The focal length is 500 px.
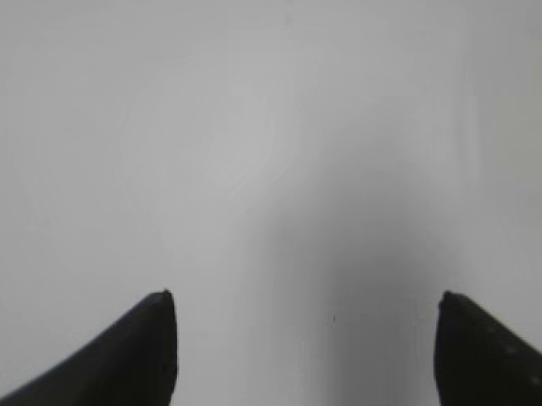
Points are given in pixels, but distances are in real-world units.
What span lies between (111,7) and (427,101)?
0.226m

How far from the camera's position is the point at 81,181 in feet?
1.174

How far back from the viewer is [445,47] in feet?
1.122

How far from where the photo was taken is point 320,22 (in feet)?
1.138

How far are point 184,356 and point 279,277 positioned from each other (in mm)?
86

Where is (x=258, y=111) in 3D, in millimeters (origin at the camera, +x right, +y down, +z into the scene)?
(-9, -64, 351)

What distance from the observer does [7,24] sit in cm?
35.7

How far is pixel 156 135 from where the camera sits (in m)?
0.355

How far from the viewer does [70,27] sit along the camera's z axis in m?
0.355

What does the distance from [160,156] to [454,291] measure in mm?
224

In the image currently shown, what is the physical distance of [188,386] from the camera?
360 mm

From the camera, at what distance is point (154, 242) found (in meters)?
0.357

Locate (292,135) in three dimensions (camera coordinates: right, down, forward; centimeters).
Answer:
(1.5, -4.7, 34.9)

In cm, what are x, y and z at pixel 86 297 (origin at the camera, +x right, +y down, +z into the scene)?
(-12.7, 6.6, 36.1)

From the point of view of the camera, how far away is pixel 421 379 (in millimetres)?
349

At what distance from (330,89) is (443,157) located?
91 mm

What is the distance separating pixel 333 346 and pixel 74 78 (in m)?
0.258

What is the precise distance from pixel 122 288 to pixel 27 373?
0.090 meters
